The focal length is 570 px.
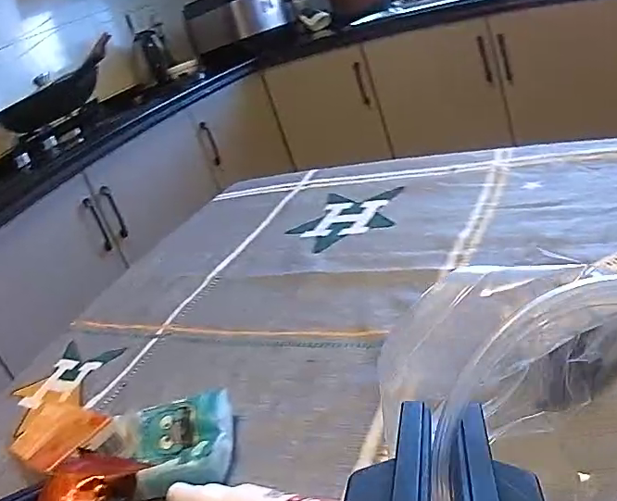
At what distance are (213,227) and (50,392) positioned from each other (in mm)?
248

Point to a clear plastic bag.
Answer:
[561,354]

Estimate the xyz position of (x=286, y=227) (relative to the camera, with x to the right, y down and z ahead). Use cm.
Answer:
(-2.0, -2.1, 51.5)

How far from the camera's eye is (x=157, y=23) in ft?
6.716

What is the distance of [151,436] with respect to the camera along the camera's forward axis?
280mm

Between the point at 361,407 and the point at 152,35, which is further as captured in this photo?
the point at 152,35

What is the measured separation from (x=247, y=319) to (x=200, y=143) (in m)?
1.195

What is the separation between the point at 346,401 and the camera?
0.283 meters

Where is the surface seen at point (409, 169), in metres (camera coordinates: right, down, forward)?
(0.097, -0.079, 0.543)

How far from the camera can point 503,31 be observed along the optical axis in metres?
1.339

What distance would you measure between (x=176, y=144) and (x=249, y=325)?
114.2 cm

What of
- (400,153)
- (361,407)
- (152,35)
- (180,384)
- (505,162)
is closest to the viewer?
(361,407)

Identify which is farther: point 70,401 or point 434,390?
point 70,401

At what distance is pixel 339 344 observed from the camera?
329mm

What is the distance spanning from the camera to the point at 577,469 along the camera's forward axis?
5.51 inches

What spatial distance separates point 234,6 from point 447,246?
150.6cm

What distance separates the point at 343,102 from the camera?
5.465ft

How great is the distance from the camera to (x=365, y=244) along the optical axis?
0.435 m
